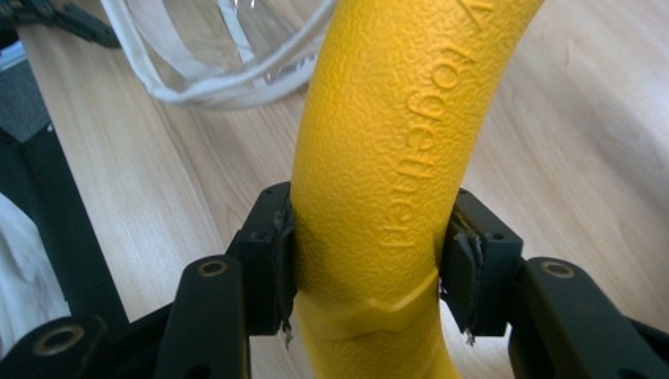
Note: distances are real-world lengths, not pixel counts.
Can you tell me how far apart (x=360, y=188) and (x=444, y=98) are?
0.078 feet

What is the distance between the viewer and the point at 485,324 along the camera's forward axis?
0.245 ft

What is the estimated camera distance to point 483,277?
0.071 metres

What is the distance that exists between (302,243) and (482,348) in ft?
0.645

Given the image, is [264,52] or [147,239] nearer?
[147,239]

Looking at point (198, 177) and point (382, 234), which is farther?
point (198, 177)

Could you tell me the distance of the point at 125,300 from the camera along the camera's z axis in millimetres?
250

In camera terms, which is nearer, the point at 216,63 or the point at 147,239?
the point at 147,239

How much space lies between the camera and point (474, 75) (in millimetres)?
64

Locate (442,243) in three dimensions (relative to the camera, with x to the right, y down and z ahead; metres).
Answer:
(0.026, 0.013, 0.083)

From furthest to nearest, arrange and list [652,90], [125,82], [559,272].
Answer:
[125,82]
[652,90]
[559,272]

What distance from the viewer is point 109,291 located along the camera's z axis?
315 mm

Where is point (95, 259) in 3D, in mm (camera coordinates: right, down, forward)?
(-227, 67, 324)

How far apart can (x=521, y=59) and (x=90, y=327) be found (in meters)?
0.310

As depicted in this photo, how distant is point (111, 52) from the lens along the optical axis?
302 mm

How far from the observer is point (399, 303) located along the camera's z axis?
0.263ft

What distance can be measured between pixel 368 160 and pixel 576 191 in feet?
0.784

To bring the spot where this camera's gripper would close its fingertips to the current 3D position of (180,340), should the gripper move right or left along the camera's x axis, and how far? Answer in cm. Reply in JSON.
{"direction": "left", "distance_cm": 3.2}

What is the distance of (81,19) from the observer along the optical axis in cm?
24.6

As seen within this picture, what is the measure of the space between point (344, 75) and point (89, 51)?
34.0 centimetres

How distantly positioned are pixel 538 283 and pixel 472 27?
48 mm

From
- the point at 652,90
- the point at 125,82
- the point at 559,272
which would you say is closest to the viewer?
the point at 559,272

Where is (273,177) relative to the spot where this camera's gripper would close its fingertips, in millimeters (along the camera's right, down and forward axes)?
(-55, -15, 152)

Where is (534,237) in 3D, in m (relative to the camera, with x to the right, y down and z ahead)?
(0.139, 0.034, 0.237)

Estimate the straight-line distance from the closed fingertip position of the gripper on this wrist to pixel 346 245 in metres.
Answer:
0.038

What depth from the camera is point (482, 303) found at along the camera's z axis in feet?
0.239

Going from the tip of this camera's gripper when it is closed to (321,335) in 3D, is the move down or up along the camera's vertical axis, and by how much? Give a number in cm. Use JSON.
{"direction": "down", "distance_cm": 3.1}
